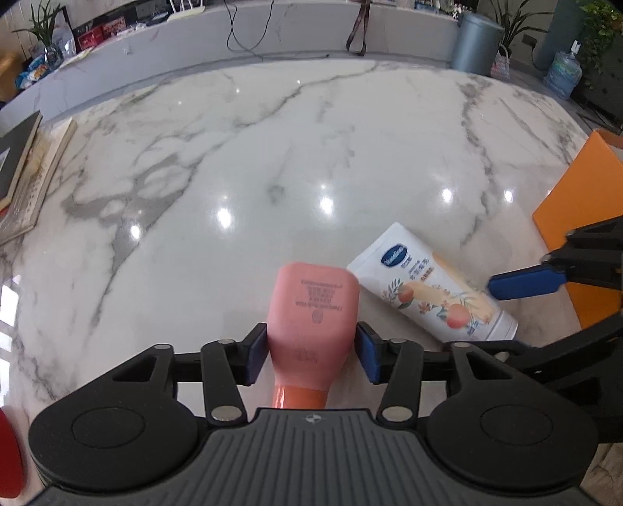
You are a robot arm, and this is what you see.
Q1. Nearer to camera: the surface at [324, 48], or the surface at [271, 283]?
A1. the surface at [271, 283]

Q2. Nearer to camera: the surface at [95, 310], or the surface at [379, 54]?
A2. the surface at [95, 310]

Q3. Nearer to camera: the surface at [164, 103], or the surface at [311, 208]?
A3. the surface at [311, 208]

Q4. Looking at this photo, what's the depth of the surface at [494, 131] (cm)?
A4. 29.8 cm

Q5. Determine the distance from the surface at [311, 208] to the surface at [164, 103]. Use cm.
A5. 27.7 cm

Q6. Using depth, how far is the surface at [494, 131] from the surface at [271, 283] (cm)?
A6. 33.8 cm

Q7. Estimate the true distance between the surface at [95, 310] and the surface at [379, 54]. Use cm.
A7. 174.8 cm

